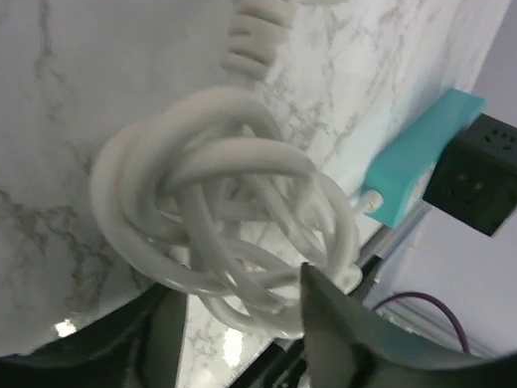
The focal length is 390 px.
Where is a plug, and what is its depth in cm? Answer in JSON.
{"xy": [489, 168], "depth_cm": 26.2}
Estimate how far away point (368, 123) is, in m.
0.23
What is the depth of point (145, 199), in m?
0.09
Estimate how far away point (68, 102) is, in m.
0.09
